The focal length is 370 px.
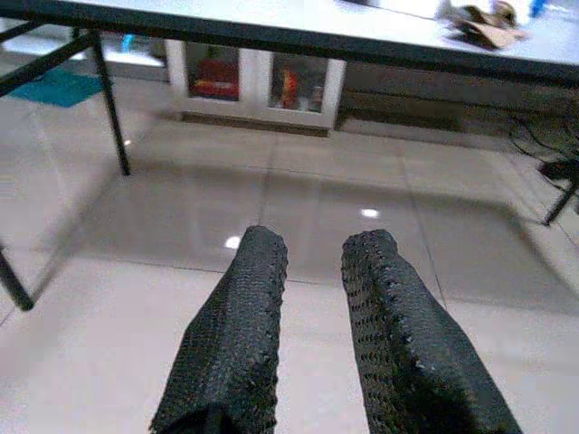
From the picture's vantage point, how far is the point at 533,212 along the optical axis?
4.371ft

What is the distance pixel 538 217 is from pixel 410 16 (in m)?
1.133

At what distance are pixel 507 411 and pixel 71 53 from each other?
3.612 feet

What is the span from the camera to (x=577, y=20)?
1.951 ft

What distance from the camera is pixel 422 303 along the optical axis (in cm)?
6.7

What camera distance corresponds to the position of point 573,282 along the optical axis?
3.580 feet

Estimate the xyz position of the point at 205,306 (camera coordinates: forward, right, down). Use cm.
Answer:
(6.9, -1.5, 1.8)

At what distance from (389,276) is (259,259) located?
27 mm

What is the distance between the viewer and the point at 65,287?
0.933 meters

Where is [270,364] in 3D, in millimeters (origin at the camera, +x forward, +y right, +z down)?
(60, -3, 25)

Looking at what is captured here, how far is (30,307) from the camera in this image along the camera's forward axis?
0.885m

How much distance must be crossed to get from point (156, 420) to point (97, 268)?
105.6cm

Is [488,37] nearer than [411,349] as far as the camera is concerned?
No

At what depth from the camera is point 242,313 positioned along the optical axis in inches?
2.52

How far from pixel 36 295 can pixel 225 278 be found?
1.057 metres

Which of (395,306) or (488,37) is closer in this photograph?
(395,306)

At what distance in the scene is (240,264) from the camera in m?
0.077

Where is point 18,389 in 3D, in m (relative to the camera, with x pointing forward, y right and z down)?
(0.756, -0.551, 0.363)

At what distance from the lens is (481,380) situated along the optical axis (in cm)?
5.8

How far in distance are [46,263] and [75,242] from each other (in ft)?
0.291
